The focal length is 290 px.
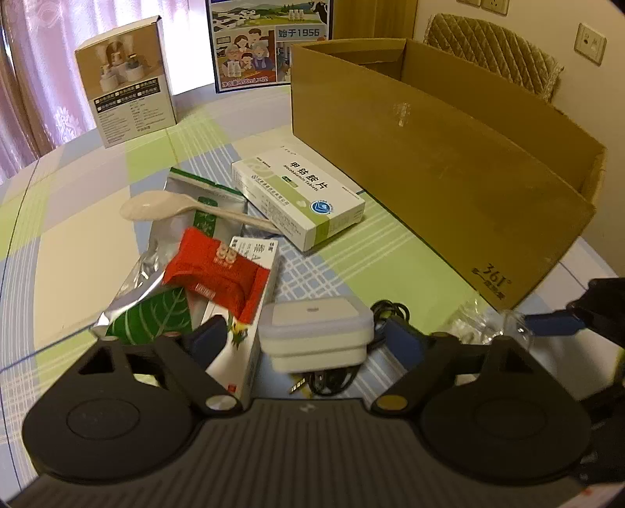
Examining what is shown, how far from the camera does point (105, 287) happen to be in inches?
8.33

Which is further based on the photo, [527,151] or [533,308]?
[527,151]

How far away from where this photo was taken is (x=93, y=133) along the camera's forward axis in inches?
15.76

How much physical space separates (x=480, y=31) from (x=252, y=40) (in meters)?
0.59

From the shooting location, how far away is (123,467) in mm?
34

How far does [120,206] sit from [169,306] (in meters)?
0.18

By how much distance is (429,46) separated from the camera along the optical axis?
309mm

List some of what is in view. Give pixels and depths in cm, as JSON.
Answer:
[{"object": "plastic spoon", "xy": [164, 205], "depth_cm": 19.9}, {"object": "medicine box", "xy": [301, 203], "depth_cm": 23.4}, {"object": "red packet", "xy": [219, 274], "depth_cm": 16.6}, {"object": "cardboard box", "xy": [449, 164], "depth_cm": 18.3}, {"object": "white power adapter", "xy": [316, 332], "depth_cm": 11.8}, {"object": "long white carton", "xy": [238, 352], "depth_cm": 16.1}]

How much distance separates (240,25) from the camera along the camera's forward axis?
373 millimetres

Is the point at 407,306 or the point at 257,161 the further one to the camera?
the point at 257,161

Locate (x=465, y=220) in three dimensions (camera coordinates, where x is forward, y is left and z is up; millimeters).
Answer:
(195, -117, 21)

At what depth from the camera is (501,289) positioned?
0.19m

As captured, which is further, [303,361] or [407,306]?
[407,306]

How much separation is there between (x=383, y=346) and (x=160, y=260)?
16.6cm

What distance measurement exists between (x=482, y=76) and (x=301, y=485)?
0.41m

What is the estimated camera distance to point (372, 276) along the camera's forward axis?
8.95 inches

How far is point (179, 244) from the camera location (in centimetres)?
18.7

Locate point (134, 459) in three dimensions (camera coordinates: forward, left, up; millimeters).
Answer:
(37, 33, -40)
